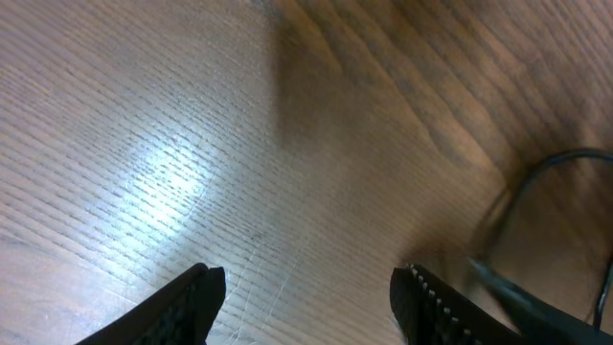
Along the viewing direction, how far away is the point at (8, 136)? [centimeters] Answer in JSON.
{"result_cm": 16.0}
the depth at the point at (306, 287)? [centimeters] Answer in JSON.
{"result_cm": 21.5}
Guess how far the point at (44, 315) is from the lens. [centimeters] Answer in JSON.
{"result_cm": 19.6}
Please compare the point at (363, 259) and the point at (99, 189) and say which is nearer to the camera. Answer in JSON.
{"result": "point at (99, 189)"}
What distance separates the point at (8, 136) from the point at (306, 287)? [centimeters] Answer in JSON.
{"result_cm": 19.2}
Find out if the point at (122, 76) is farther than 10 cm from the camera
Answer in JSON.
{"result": true}
